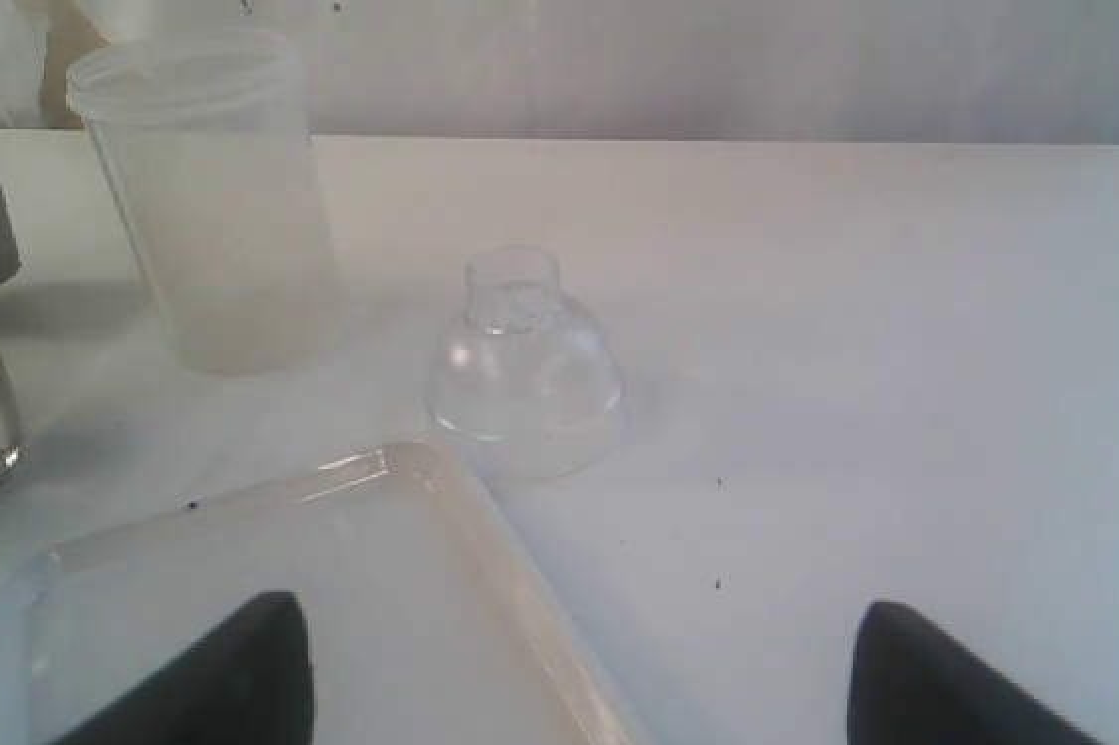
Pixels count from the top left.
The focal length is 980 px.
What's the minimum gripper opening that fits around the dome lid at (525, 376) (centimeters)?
8.1 centimeters

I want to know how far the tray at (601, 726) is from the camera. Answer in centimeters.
29.6 centimeters

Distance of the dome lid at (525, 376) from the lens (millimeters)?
392 millimeters

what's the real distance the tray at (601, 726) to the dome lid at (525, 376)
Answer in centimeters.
14.9 centimeters

